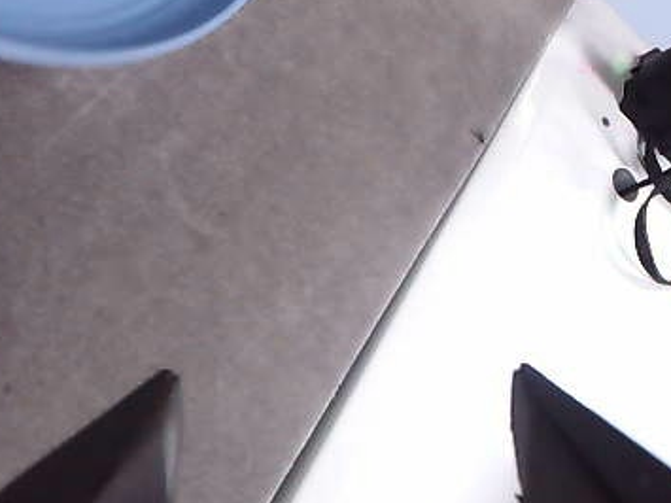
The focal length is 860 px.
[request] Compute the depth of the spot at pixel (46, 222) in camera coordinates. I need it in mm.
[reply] About 299 mm.
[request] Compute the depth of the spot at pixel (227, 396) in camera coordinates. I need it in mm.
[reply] About 321 mm.
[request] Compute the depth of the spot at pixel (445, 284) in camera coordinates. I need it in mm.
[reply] About 391 mm.
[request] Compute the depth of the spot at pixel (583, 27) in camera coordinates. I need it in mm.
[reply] About 494 mm.
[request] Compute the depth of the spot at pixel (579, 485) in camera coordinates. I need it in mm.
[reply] About 94 mm.
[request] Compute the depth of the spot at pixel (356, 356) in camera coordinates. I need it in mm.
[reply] About 357 mm.
